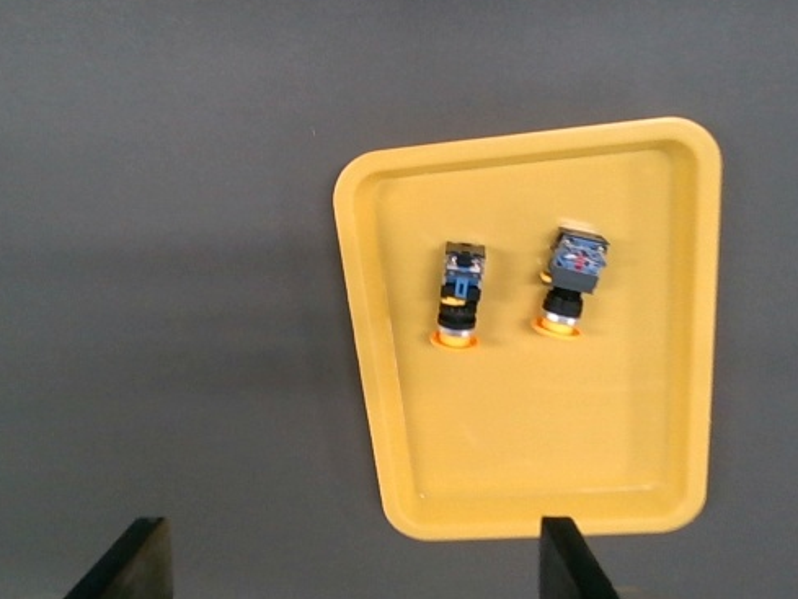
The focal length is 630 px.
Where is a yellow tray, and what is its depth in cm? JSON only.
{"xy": [505, 433], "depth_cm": 53.8}
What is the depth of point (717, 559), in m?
0.56
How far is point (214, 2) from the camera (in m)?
0.45
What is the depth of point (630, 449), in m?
0.53
